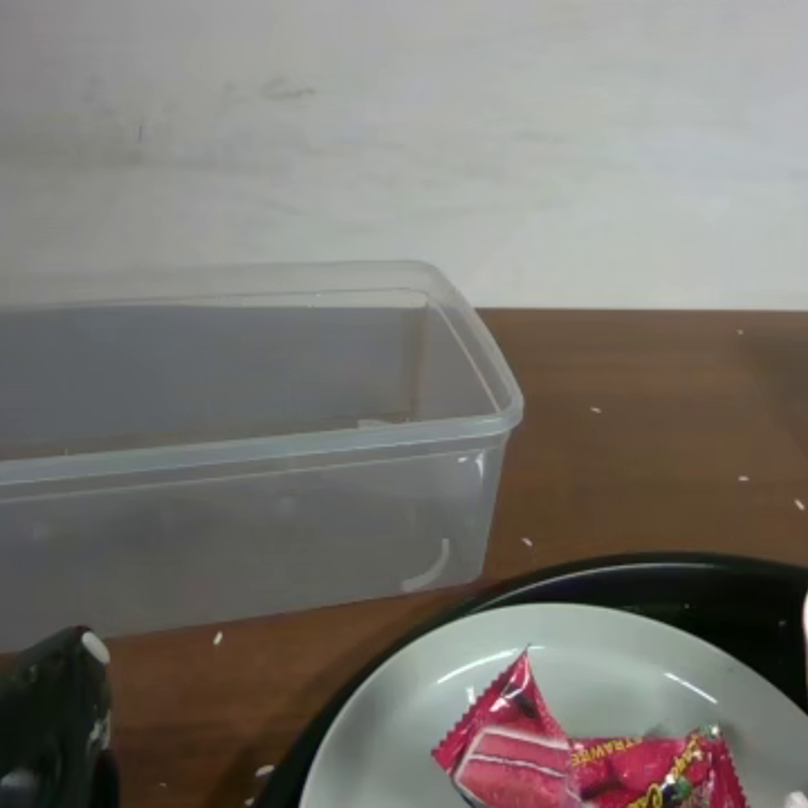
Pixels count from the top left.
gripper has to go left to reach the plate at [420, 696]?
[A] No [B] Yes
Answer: [B] Yes
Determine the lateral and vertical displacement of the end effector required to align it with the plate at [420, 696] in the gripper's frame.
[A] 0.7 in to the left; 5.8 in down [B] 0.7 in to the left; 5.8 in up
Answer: [A] 0.7 in to the left; 5.8 in down
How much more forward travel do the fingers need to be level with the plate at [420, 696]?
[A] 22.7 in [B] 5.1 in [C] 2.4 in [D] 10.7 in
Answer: [B] 5.1 in
